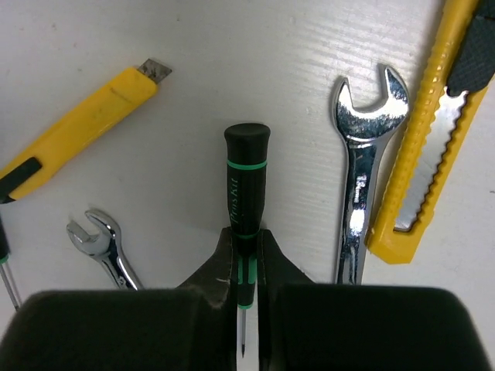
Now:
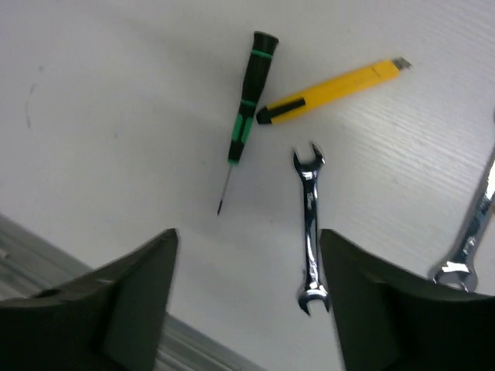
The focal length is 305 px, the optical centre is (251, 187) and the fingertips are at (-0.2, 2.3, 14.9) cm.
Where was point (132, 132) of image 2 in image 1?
out of view
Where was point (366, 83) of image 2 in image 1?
[112, 115]
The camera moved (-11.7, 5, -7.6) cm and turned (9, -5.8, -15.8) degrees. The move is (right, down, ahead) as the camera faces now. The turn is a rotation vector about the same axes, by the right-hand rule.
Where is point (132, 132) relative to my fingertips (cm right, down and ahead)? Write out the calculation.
In image 1: out of view, so can't triangulate
Depth by eye ≈ 26.8 cm
Right of the camera = (x − centre x) × depth / focal length = (132 − 251) × 26.8 / 305 = -10.5 cm
Down from the camera = (y − centre y) × depth / focal length = (132 − 187) × 26.8 / 305 = -4.8 cm
Offset = (right, down, depth) − fingertips = (-10.5, -4.8, 26.8) − (-0.2, 2.3, 14.9) = (-10.3, -7.1, 11.9) cm
Between the fingers? no
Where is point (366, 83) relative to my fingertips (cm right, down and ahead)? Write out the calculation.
In image 1: (112, 115)
Lens distortion: small
Without the rotation = (112, 115) rotated by (-9, 5.8, 15.8) degrees = (168, 137)
Parallax in x = 168 − 366 = -198 px
Pixels from centre = 168 − 251 = -83 px
Depth = (focal length × move right − pixels from centre × move ahead) / parallax = (305 × (-11.7) − (-83) × (-7.6)) / (-198) = (-3568.5 − 630.8) / (-198) = -4199.3 / (-198) = 21.2 cm
Right of the camera = (x − centre x) × depth / focal length = (366 − 251) × 21.2 / 305 = 8.0 cm
Down from the camera = (y − centre y) × depth / focal length = (83 − 187) × 21.2 / 305 = -7.2 cm
Offset = (right, down, depth) − fingertips = (8.0, -7.2, 21.2) − (-0.2, 2.3, 14.9) = (8.2, -9.5, 6.3) cm
Between the fingers? no
